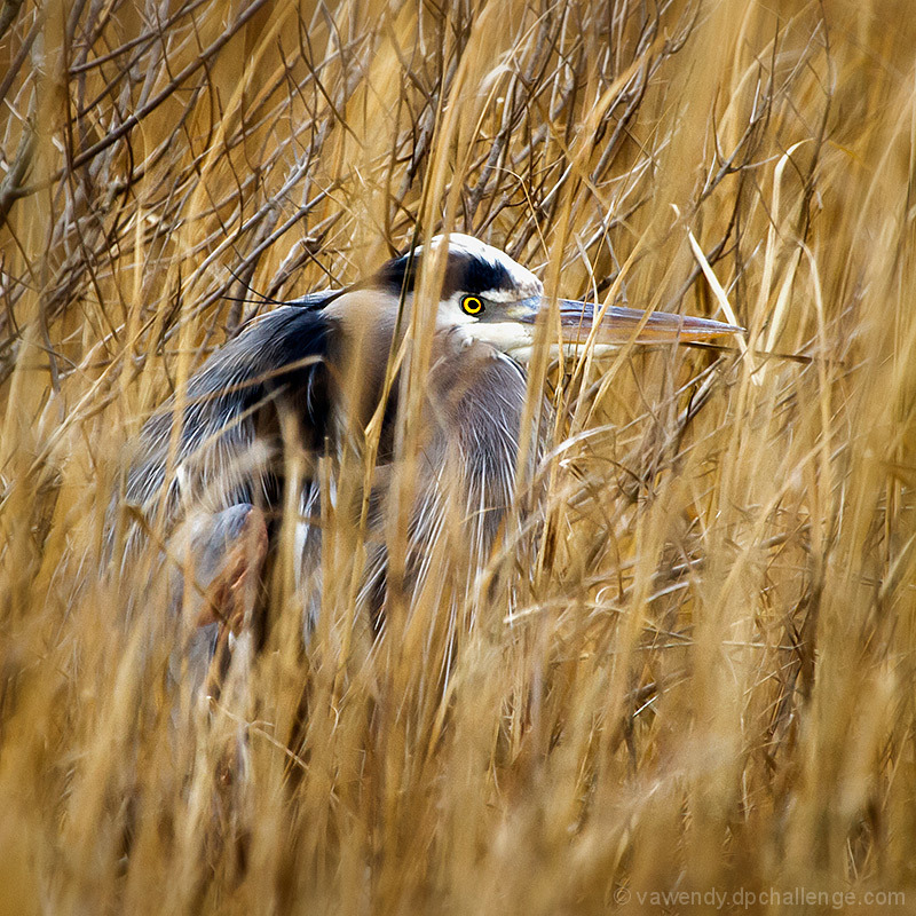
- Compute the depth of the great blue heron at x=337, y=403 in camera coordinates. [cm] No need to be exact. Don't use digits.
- One hundred fifteen centimetres
